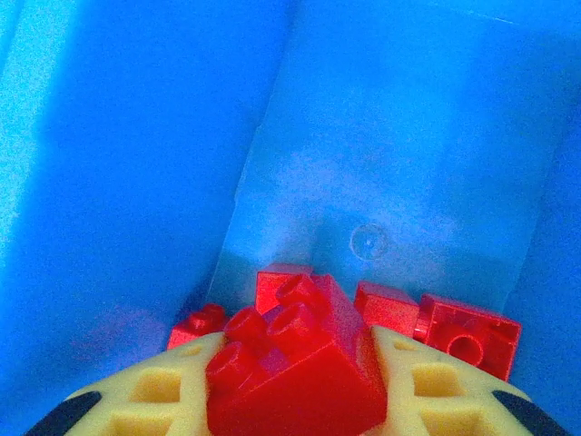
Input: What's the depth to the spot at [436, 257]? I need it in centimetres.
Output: 15.3 cm
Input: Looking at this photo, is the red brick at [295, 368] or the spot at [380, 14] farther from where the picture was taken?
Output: the spot at [380, 14]
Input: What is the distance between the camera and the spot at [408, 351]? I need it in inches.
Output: 3.1 in
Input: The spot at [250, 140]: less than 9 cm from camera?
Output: nope
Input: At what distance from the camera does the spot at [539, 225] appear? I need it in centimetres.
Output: 14.5 cm
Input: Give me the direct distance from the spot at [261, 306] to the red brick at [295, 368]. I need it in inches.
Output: 2.5 in
